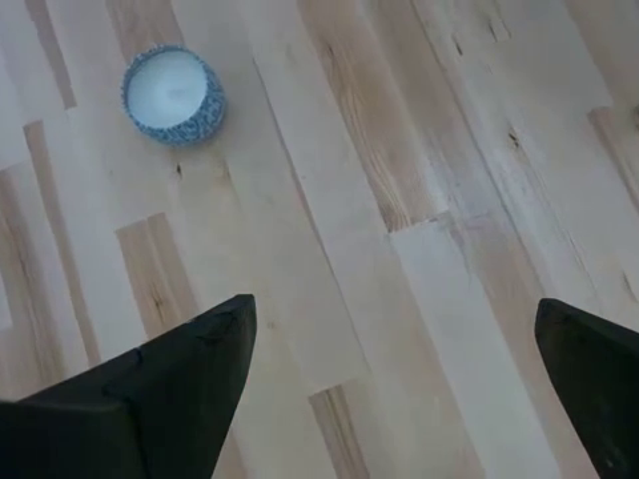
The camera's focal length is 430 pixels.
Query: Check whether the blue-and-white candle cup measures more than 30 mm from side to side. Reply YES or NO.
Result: YES
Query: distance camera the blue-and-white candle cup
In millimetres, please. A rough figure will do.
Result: 279 mm
